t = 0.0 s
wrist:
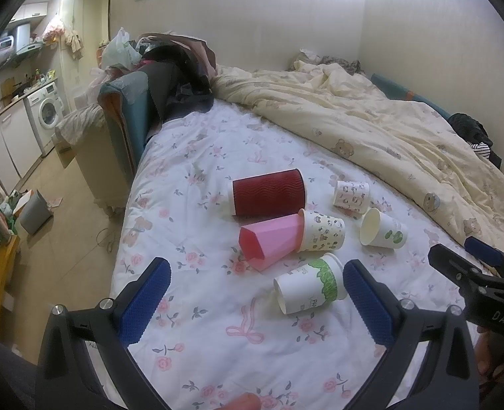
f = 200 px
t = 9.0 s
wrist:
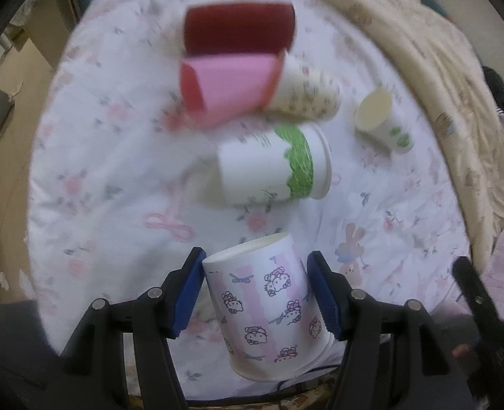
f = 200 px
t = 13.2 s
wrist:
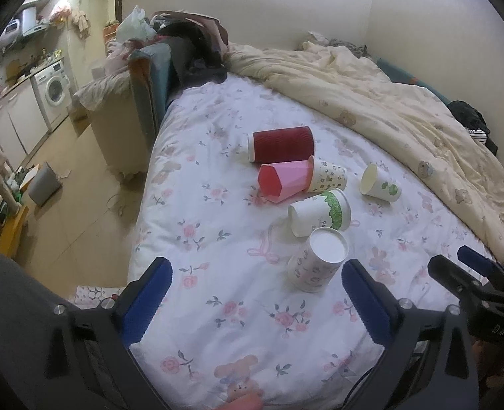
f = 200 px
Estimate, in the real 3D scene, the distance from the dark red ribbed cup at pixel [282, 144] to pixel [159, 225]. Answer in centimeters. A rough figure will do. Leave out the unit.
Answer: 26
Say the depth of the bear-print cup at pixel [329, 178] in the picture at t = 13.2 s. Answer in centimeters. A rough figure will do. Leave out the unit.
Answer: 34
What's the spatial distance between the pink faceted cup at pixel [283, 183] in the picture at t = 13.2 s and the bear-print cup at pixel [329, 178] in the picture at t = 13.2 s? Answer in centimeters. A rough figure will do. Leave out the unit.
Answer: 9
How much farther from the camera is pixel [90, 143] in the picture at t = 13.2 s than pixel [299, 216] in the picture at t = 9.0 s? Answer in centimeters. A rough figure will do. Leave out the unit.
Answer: 99
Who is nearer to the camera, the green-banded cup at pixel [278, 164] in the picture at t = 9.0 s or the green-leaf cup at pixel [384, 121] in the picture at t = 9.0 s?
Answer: green-banded cup
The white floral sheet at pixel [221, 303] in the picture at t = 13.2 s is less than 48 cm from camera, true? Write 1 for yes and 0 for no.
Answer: 1
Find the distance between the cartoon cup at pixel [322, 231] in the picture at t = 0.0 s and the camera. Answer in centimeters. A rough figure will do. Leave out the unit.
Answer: 29
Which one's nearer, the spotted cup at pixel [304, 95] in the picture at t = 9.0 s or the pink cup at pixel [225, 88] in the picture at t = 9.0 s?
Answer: pink cup
